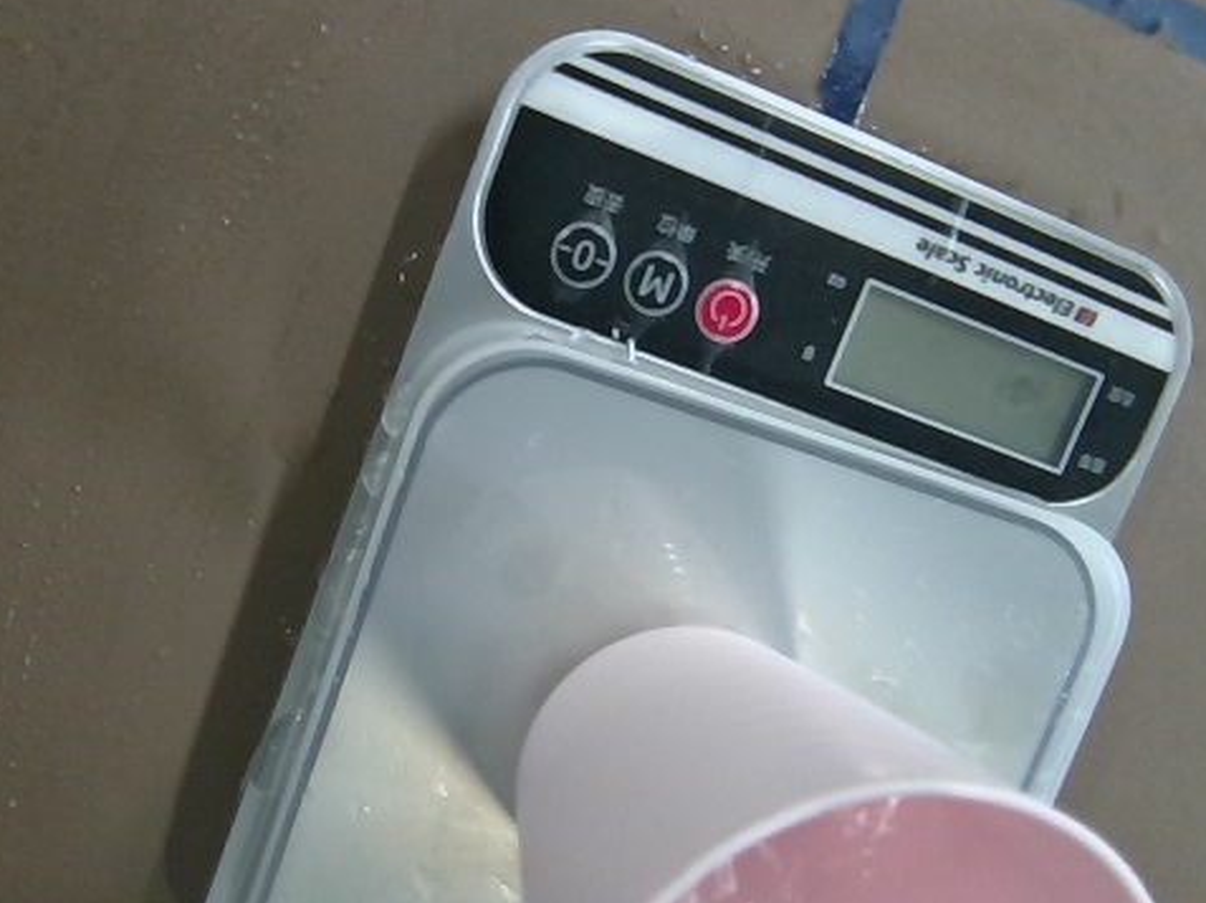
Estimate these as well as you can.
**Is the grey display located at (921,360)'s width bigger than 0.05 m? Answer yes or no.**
No.

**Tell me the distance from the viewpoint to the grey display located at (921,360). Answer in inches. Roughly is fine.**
About 9 in.

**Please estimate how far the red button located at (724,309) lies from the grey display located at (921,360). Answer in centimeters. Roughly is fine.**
About 4 cm.

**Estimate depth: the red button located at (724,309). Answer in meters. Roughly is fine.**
About 0.22 m.

